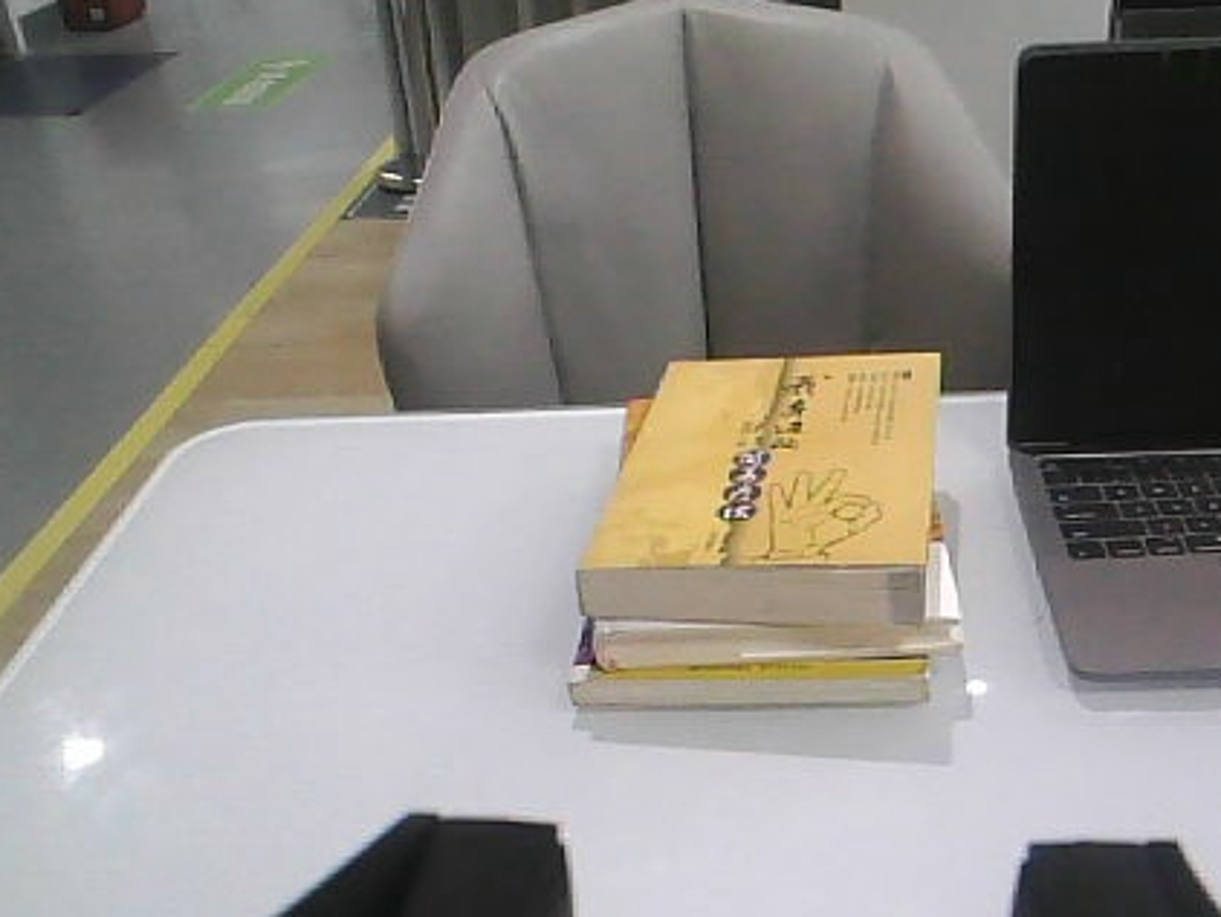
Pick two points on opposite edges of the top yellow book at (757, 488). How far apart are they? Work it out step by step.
Real size ≈ 14.4 cm
Opposite edges: (614, 488), (930, 488)
Size in pixels = 930 - 614 = 316 px
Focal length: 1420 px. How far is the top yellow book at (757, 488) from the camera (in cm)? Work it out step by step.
Depth = focal length × real size / size in pixels = 1420 × 14.4 / 316 = 64.7 cm
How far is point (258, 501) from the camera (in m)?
0.777
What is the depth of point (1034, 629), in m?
0.652
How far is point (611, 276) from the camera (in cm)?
109.0
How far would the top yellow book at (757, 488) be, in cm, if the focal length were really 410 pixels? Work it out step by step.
Depth = focal length × real size / size in pixels = 410 × 14.4 / 316 = 18.7 cm
